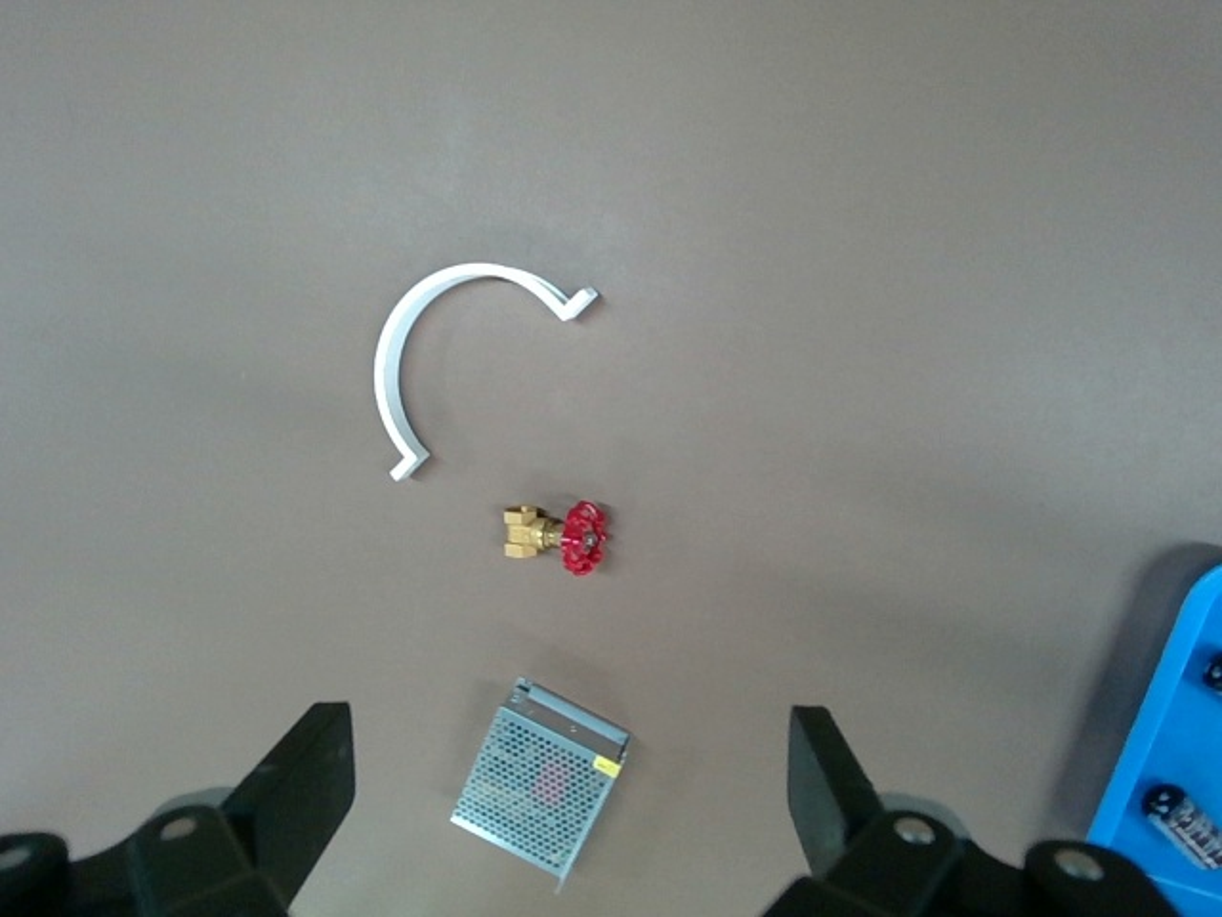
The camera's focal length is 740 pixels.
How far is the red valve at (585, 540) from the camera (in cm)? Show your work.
Actual size ≈ 5.1 cm
Endpoints: (585, 501), (585, 574)
Apparent size = 574 − 501 = 73 px
Distance = focal length × actual size / apparent size = 740 × 5.1 / 73 = 51.7 cm
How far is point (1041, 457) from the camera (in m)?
0.488
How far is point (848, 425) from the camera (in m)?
0.507
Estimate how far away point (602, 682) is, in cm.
56.8
